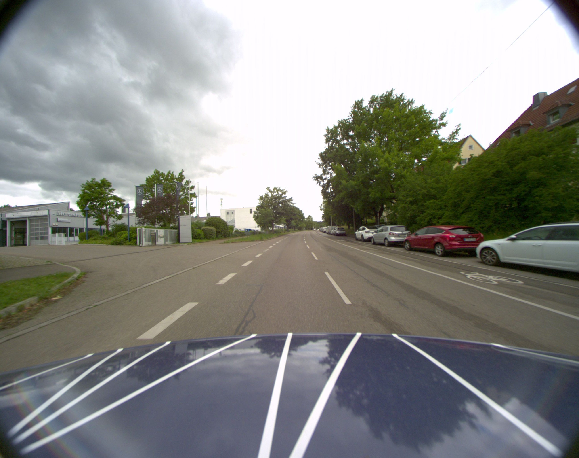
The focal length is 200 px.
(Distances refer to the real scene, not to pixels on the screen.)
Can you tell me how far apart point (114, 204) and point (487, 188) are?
119 feet

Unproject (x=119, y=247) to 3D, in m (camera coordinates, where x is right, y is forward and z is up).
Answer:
(-16.28, 19.35, -1.53)

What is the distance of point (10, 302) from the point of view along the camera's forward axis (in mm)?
4514

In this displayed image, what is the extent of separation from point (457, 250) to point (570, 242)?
3.83 meters

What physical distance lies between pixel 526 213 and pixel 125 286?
672 inches

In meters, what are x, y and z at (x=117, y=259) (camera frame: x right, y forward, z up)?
(-10.36, 12.18, -1.67)

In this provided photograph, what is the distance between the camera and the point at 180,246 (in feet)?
67.5

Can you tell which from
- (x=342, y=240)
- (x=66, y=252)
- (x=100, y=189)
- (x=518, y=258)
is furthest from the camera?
(x=100, y=189)

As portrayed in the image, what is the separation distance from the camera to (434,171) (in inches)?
705

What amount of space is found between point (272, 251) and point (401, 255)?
8.57 meters

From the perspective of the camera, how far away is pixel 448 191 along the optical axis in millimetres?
14828

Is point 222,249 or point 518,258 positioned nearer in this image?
point 518,258

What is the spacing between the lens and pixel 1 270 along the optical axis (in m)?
8.04

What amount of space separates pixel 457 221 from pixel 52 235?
170 feet

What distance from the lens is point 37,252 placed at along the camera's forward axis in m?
14.4

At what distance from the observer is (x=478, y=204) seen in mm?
10707

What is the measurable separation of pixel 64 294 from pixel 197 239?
20326 mm

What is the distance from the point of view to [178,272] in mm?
8086

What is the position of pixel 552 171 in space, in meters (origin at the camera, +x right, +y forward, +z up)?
(11.61, 9.03, 2.66)

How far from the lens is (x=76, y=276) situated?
727cm

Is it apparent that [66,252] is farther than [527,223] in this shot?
Yes

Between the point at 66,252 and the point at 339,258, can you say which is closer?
the point at 339,258

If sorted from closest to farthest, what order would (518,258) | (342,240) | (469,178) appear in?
(518,258) → (469,178) → (342,240)
